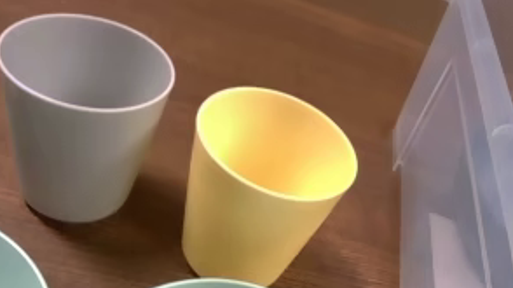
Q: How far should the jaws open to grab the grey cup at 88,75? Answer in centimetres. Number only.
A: 6.8
